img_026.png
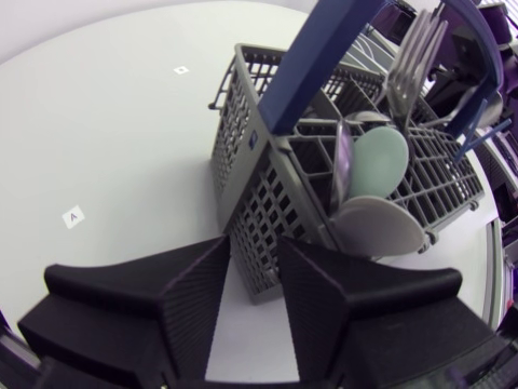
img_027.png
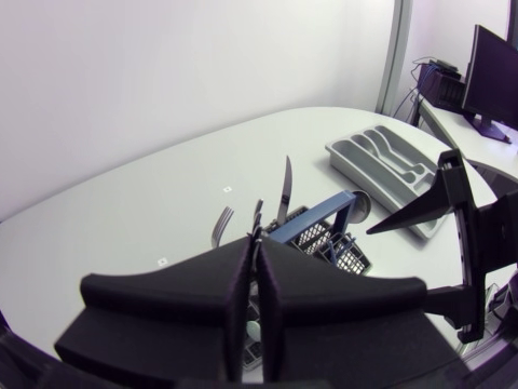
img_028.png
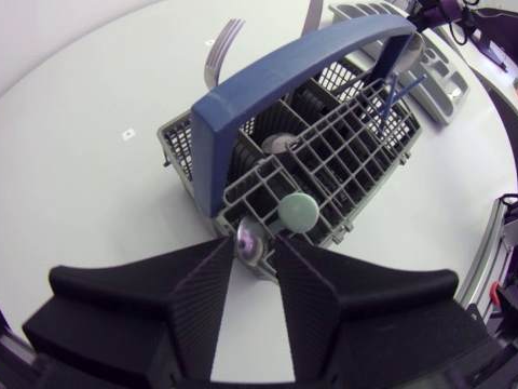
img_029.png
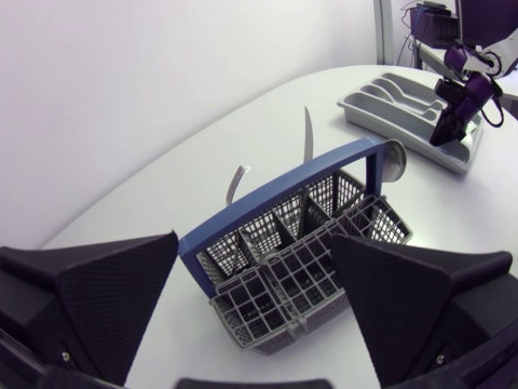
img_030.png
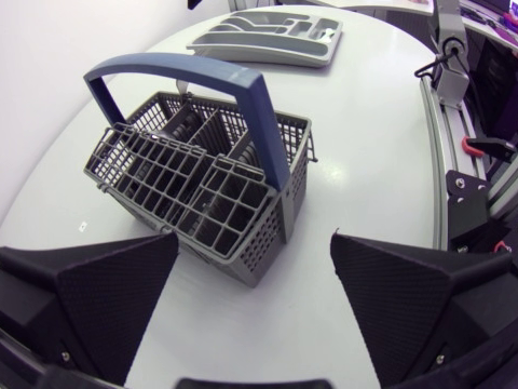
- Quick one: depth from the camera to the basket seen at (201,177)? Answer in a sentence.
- From the viewpoint of this photo, the basket seen at (201,177) is 22.0 centimeters away.
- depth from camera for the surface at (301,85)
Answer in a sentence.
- The surface at (301,85) appears at a camera distance of 44.1 centimeters.
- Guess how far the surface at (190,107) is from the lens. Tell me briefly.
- The camera depth at the surface at (190,107) is 28.5 centimeters.
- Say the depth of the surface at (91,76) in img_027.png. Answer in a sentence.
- By my estimate, the surface at (91,76) in img_027.png is 45.3 centimeters from the camera.
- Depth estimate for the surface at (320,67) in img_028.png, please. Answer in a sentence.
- From where the picture was taken, the surface at (320,67) in img_028.png is about 8.8 centimeters away.
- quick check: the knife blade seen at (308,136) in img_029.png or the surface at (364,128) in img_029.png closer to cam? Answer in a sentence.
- From the camera's viewpoint, the closer of the knife blade seen at (308,136) in img_029.png and the surface at (364,128) in img_029.png is the knife blade seen at (308,136) in img_029.png.
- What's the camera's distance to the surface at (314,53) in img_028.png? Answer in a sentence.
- From the lens, the surface at (314,53) in img_028.png is about 8.7 centimeters away.
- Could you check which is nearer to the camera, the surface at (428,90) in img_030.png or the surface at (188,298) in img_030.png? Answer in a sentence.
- Out of the surface at (428,90) in img_030.png and the surface at (188,298) in img_030.png, closest to the camera is the surface at (188,298) in img_030.png.
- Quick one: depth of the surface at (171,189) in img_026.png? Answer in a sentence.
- Relative to the camera, the surface at (171,189) in img_026.png sits at a depth of 20.0 centimeters.
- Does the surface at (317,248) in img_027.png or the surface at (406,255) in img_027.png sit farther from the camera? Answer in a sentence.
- For the surface at (317,248) in img_027.png versus the surface at (406,255) in img_027.png, the deeper object is the surface at (406,255) in img_027.png.
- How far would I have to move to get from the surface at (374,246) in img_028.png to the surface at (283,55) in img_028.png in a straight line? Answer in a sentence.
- The direct distance between the surface at (374,246) in img_028.png and the surface at (283,55) in img_028.png works out to 27.4 centimeters.
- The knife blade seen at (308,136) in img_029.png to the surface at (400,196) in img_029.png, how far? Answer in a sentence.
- The direct distance between the knife blade seen at (308,136) in img_029.png and the surface at (400,196) in img_029.png works out to 24.6 centimeters.
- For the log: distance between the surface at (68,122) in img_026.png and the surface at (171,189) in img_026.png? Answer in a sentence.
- The segment joining the surface at (68,122) in img_026.png and the surface at (171,189) in img_026.png has a length of 14.5 centimeters.
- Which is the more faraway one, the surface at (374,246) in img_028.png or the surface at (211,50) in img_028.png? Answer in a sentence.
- Of the surface at (374,246) in img_028.png and the surface at (211,50) in img_028.png, the one farther from the camera is the surface at (374,246) in img_028.png.
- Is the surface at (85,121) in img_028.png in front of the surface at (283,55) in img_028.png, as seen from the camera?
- No.
